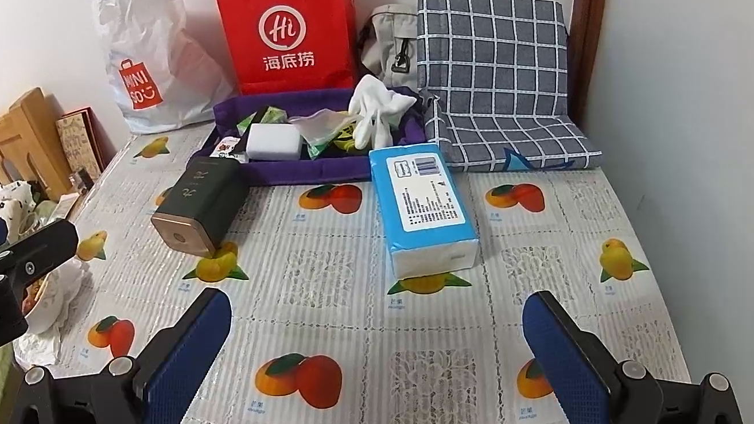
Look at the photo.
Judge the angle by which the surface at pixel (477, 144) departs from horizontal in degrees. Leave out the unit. 7
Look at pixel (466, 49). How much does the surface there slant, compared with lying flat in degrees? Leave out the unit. 65
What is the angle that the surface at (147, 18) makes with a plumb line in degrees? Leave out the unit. 0
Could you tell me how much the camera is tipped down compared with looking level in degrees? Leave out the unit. 47
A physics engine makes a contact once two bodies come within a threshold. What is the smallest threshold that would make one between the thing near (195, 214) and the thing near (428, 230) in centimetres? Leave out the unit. 17
